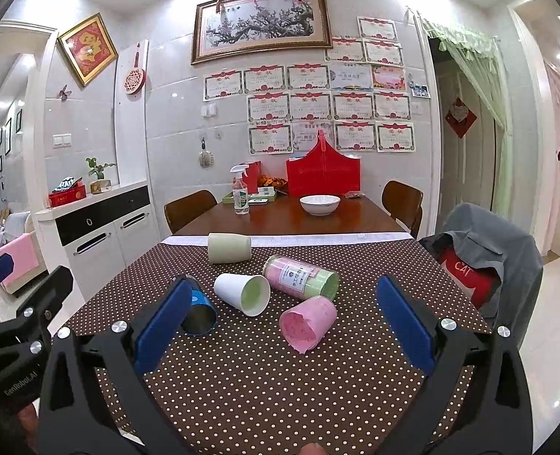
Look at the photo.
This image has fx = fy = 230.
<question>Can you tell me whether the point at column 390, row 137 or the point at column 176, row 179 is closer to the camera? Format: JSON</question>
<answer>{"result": "point at column 390, row 137"}</answer>
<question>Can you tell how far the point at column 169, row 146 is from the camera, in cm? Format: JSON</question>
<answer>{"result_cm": 147}</answer>
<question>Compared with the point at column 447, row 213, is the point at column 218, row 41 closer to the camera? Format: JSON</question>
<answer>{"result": true}</answer>
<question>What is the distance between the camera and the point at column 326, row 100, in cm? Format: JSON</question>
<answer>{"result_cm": 126}</answer>
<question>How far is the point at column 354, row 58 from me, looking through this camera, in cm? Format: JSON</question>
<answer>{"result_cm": 113}</answer>
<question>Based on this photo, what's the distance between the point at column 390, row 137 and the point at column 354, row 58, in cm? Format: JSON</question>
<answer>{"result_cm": 58}</answer>
